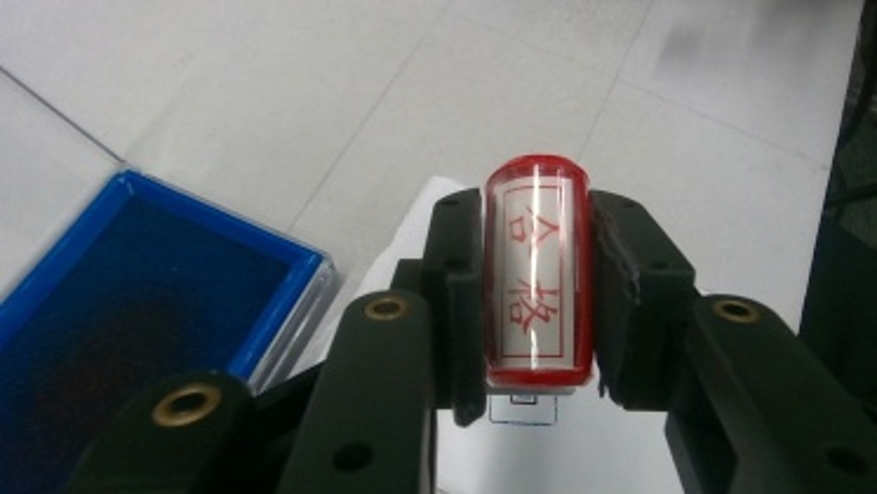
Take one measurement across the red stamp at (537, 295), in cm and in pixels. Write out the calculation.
Real size ~ 4.8 cm
Edges: (537, 156), (537, 391)
Size in pixels = 391 - 156 = 235 px
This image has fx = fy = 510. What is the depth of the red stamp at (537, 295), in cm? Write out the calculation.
Distance from the camera = focal length * real size / size in pixels = 510 * 4.8 / 235 = 10.4 cm
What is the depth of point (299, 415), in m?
0.075
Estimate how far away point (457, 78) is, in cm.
23.6
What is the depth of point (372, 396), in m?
0.062
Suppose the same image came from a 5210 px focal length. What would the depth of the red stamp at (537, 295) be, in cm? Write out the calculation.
Distance from the camera = focal length * real size / size in pixels = 5210 * 4.8 / 235 = 106.4 cm
